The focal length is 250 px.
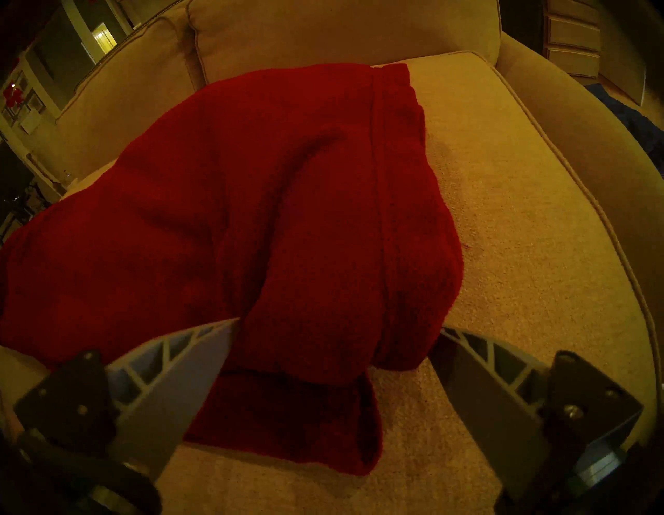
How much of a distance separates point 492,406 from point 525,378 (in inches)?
0.47

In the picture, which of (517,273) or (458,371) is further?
(517,273)

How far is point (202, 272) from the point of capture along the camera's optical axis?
0.14 metres

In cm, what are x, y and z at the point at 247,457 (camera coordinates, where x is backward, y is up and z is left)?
(-12.7, -11.5, 4.5)

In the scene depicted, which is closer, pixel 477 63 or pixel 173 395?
pixel 173 395

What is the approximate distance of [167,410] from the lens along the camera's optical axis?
6.2 cm

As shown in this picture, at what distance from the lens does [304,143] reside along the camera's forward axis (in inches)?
4.96

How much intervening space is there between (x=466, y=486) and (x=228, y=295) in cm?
14.8

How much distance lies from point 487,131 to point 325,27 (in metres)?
0.36

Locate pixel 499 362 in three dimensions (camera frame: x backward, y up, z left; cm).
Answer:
(-7.1, -3.3, -5.3)

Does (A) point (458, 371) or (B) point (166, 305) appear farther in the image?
(B) point (166, 305)

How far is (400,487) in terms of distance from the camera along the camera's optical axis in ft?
0.33

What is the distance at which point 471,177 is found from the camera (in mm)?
198

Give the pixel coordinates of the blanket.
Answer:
(252, 215)

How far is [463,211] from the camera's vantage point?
18.0 centimetres

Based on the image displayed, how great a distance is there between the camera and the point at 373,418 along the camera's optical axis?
0.381ft

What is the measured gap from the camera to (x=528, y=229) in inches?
6.34
